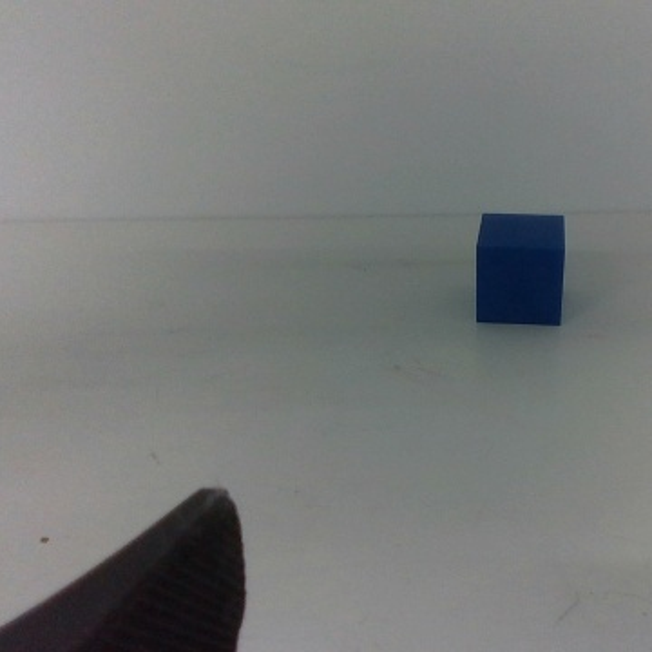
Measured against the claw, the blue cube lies right.
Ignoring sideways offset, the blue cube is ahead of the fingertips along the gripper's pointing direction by 35.2 cm.
